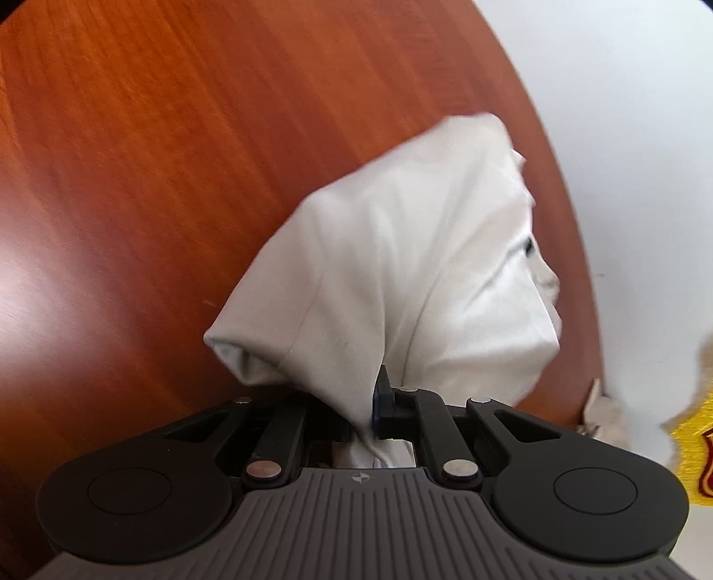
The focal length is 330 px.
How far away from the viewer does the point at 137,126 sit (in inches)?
4.70

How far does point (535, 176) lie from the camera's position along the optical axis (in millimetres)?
345

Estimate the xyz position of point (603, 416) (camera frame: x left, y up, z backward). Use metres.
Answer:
(-0.448, -0.227, -0.473)

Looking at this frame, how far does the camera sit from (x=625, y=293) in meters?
0.43

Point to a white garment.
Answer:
(401,249)

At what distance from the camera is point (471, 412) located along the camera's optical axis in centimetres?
8.9

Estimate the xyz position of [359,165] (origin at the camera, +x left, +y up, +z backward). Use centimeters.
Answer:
(0.3, 7.9, -19.5)

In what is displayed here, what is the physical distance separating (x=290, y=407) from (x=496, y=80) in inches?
15.85

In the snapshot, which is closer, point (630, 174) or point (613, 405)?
point (630, 174)

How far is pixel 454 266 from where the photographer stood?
158 millimetres

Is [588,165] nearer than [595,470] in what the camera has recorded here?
No

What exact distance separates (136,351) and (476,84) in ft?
1.20

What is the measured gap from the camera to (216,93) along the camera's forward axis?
0.466ft

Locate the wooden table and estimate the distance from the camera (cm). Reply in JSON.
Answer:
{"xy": [133, 156], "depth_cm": 12.0}

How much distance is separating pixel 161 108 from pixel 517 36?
44.5 cm

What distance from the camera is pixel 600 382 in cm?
53.0

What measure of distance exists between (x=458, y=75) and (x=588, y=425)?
557mm

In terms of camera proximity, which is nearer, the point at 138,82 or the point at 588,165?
the point at 138,82

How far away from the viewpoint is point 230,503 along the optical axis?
49mm
